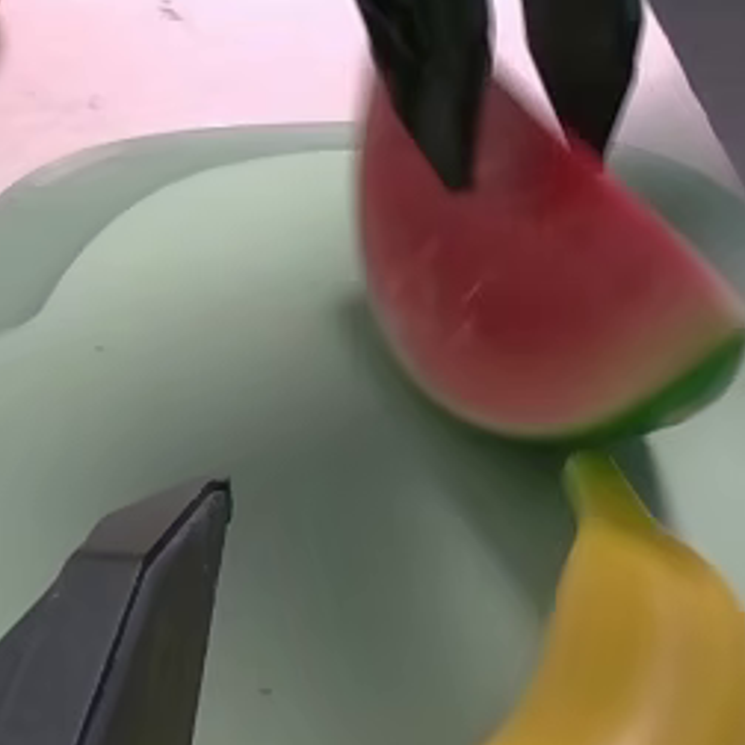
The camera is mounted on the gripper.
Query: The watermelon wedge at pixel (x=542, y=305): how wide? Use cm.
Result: about 6 centimetres
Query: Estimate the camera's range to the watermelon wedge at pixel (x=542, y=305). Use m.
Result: about 0.23 metres
